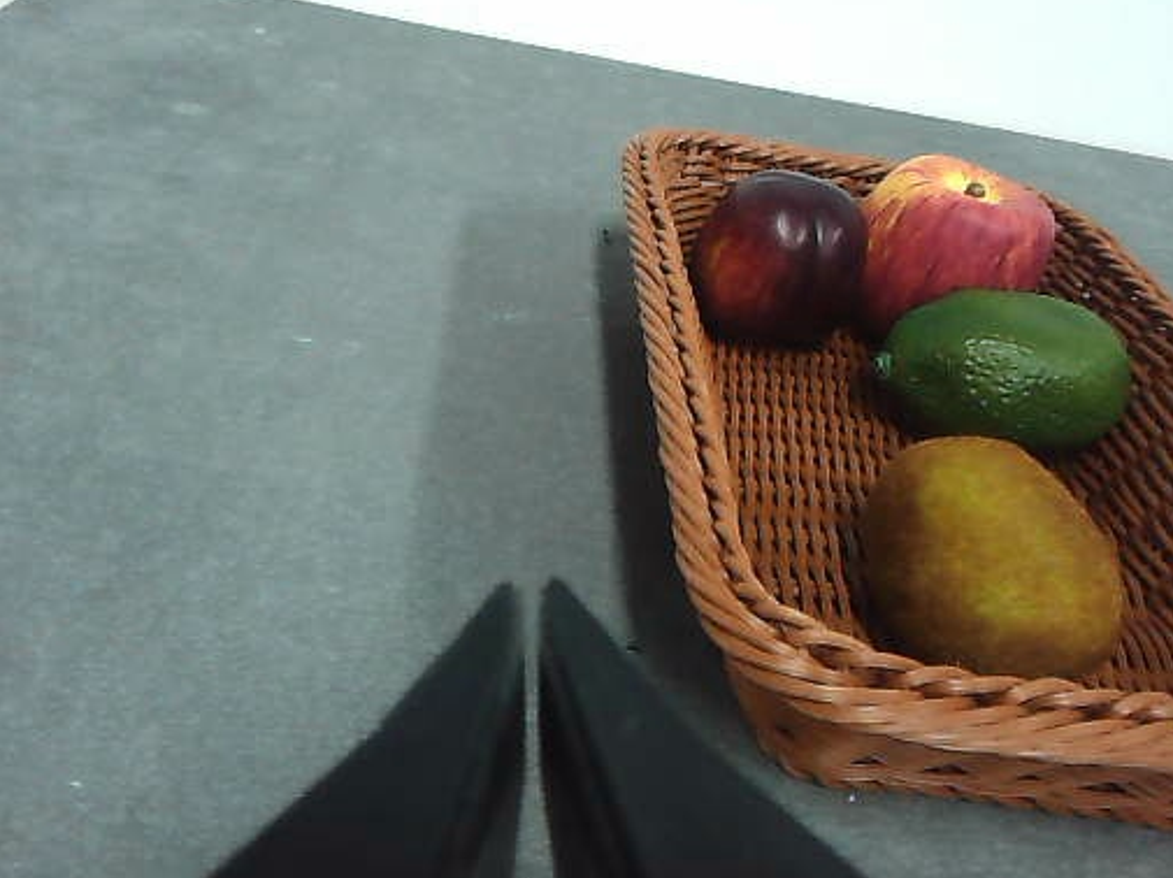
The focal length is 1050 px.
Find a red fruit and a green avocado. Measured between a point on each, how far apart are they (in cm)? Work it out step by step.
Red fruit: pixel (781, 247), depth ≈ 37.2 cm
Green avocado: pixel (1023, 368), depth ≈ 33.8 cm
Offset in the image plane ≈ 8.1 cm
Depth offset = 37.2 − 33.8 = 3.4 cm
Total distance = √(offset in the image plane² + depth offset²) = √(8.1² + 3.4²) = 8.8 cm
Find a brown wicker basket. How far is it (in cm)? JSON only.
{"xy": [776, 437], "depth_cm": 35.7}
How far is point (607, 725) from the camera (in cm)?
8.8
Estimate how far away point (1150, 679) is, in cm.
29.3
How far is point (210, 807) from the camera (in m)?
0.222
